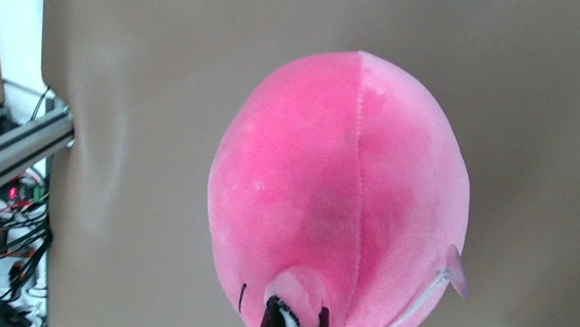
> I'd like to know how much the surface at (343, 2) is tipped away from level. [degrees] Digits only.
0
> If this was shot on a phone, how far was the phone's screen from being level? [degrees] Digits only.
30
